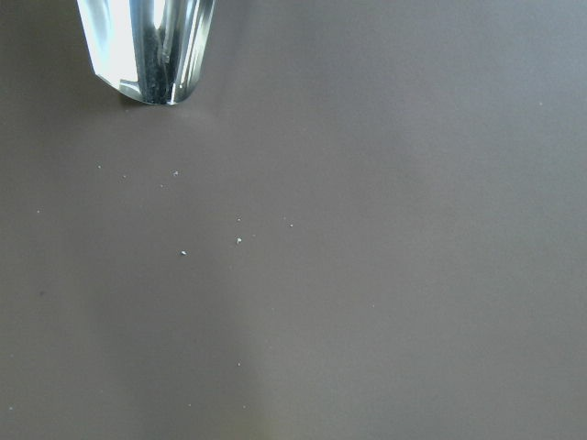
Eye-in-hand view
In this photo, does point (130,327) lie less than 40 centimeters from the point the shot was taken from? Reply YES or NO.
YES
I need the actual distance from point (533,193) to point (336,219), not the on-screen one. Use a full sentence.
distance from point (533,193) to point (336,219) is roughly 14.1 centimeters
Guess how far point (487,324) is from the lens. Use a full sentence.
The picture puts point (487,324) at a depth of 30.5 centimeters.
What is the distance between the camera and point (138,115)? Use a full sentence.
From the viewpoint of this photo, point (138,115) is 30.6 centimeters away.
What's the distance to point (407,373) from the camera position? Use a full sentence.
Point (407,373) has a depth from the camera of 30.7 centimeters.
I want to know how far point (336,219) is from the camera. Use a full sentence.
Judging by eye, point (336,219) is 30.5 centimeters from the camera.
